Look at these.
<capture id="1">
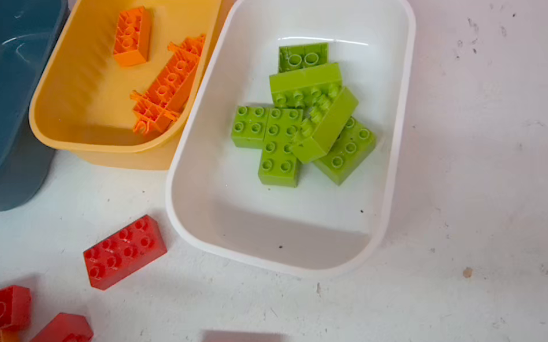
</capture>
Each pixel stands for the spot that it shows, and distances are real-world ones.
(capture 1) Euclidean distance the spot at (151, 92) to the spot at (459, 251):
0.31 m
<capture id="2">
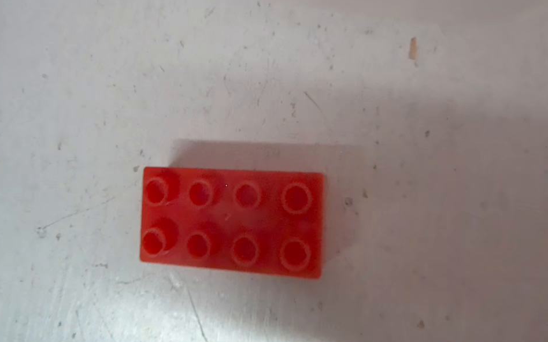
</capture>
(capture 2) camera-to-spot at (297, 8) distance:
0.14 m
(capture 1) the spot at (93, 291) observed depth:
0.34 m
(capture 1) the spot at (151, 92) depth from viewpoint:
0.38 m
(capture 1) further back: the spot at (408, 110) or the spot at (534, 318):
the spot at (408, 110)
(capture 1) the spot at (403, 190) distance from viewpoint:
0.33 m
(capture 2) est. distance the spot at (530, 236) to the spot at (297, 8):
0.11 m
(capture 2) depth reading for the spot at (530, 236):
0.13 m
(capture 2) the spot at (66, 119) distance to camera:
0.16 m
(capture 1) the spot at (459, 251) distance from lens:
0.30 m
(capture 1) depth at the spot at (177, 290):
0.33 m
